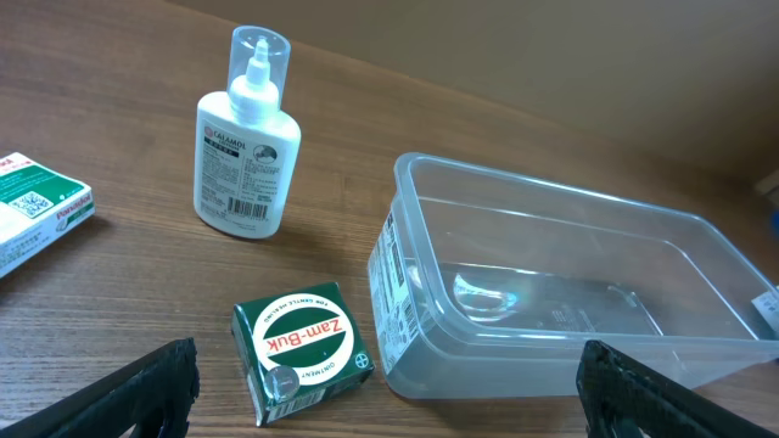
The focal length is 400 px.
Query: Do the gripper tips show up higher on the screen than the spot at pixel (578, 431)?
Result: yes
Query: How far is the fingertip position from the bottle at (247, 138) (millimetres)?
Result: 174 millimetres
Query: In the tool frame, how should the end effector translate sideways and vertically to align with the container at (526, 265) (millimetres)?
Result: right by 124 millimetres, down by 124 millimetres
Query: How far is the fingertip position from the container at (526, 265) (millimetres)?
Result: 294 millimetres
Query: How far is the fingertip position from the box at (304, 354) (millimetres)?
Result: 131 millimetres
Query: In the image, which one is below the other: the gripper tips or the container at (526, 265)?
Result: the gripper tips
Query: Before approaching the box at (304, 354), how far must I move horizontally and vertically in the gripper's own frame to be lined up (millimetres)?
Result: left by 46 millimetres, down by 86 millimetres
